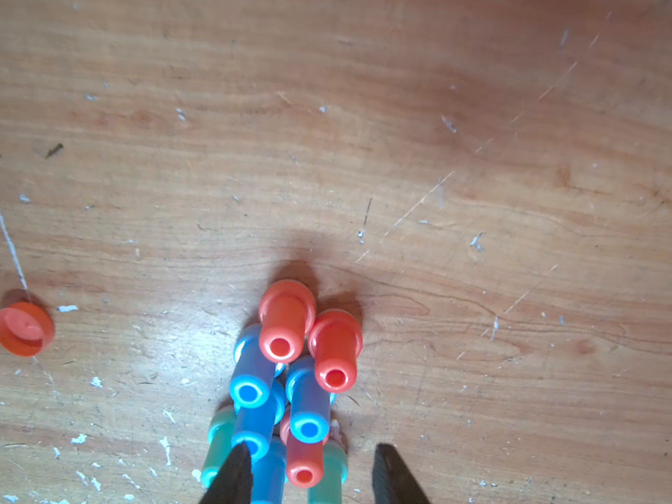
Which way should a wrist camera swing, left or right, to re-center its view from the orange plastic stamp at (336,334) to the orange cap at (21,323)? left
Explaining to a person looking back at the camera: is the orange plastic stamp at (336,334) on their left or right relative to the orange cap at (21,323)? left
